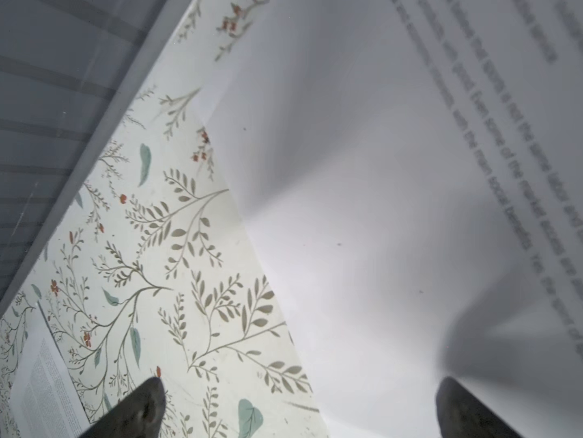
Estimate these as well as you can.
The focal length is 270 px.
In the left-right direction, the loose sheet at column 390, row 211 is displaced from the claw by 3.5cm right.
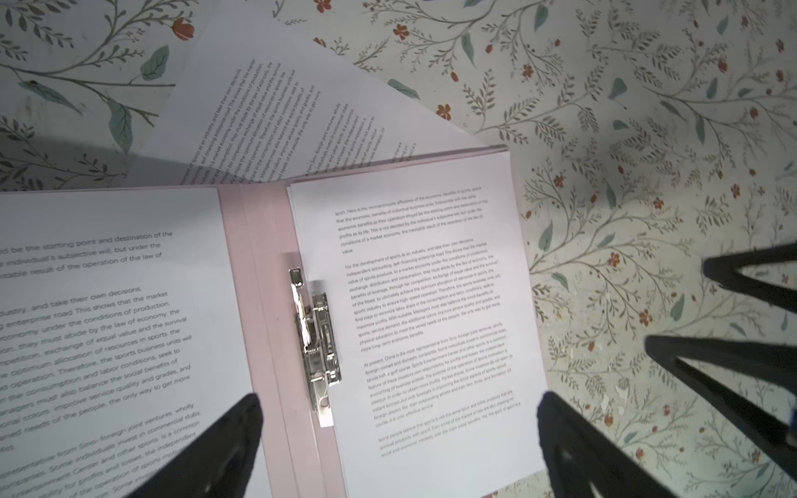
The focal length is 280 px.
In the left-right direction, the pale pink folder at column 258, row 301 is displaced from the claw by 11.5cm left.
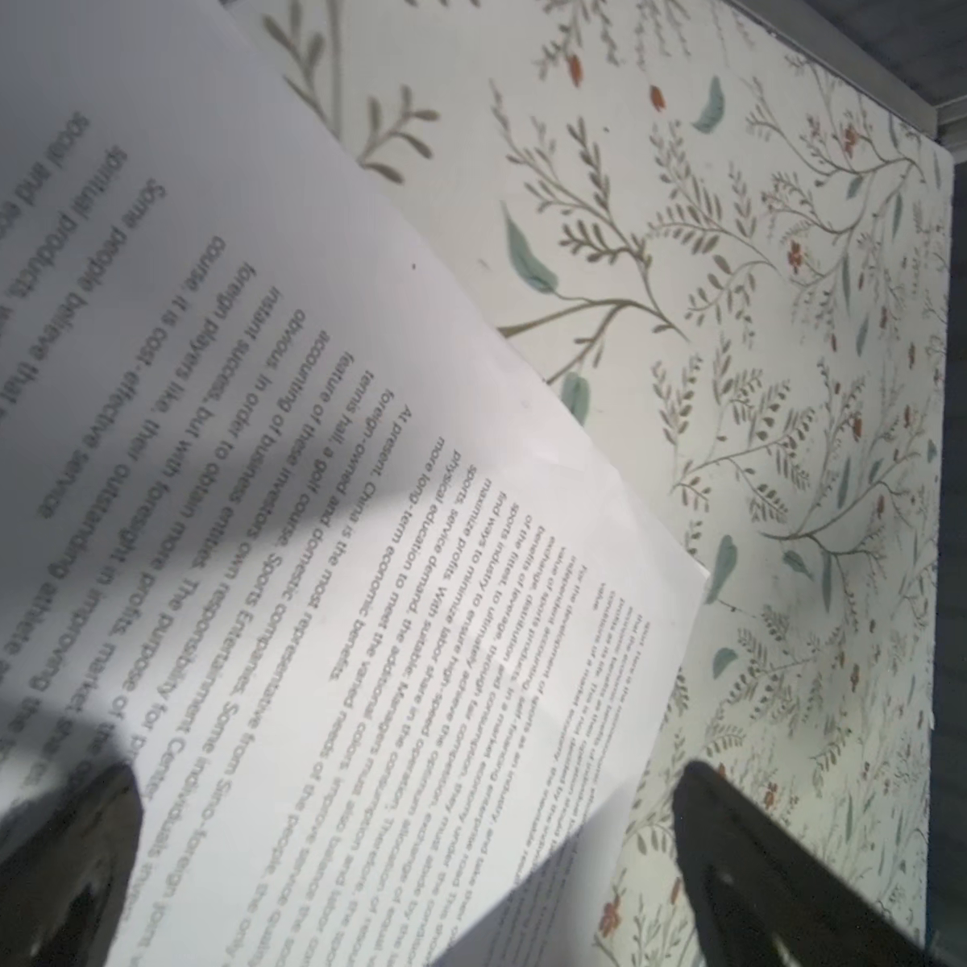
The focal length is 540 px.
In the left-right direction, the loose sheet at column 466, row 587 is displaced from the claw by 1.8cm right.
